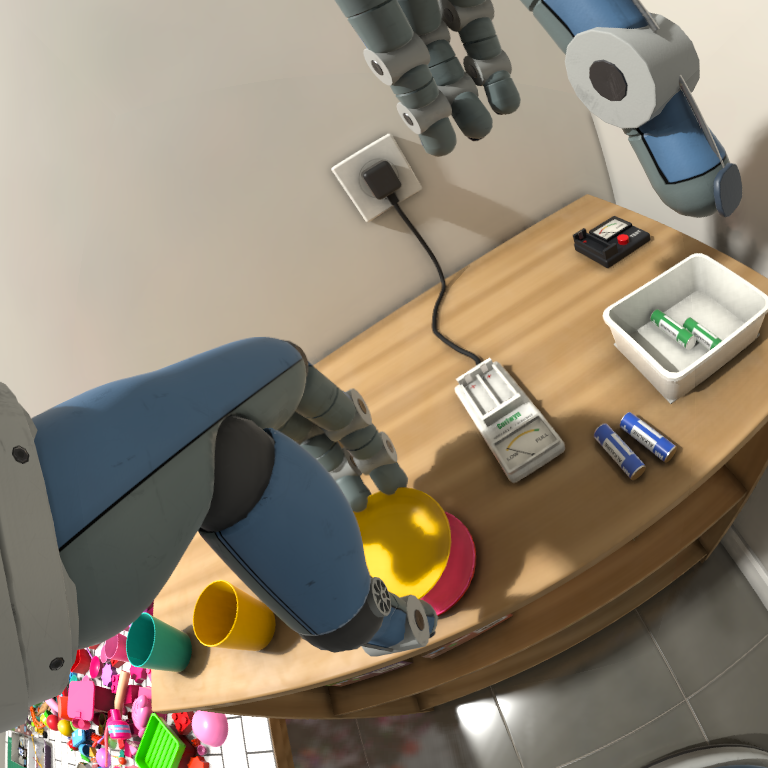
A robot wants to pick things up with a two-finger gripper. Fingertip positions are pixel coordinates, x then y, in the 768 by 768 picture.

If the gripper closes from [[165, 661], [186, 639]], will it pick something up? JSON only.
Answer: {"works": false, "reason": "finger_hits_object"}

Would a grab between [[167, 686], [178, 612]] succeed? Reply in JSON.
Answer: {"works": true}

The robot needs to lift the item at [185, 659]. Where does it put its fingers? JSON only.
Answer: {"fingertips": [[167, 680], [179, 620]]}

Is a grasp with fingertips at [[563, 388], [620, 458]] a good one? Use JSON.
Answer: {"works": false, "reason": "finger_hits_object"}

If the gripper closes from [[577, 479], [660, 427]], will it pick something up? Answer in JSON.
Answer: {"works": false, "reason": "blocked"}

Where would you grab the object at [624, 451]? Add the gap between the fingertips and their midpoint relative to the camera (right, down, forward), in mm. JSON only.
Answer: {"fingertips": [[598, 418], [641, 495]], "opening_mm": 76, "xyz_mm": [176, 53, 258]}

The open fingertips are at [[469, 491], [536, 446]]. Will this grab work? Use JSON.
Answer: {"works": false, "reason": "finger_hits_object"}

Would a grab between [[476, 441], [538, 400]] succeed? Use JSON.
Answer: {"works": true}

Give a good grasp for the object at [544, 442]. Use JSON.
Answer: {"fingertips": [[469, 439], [540, 394]]}

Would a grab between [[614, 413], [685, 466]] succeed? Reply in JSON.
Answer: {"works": true}

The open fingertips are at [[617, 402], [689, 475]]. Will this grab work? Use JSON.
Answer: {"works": true}

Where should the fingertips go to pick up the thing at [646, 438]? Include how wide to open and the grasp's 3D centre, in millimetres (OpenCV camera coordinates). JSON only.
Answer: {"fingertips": [[617, 418], [679, 462]], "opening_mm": 64, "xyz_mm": [199, 42, 251]}

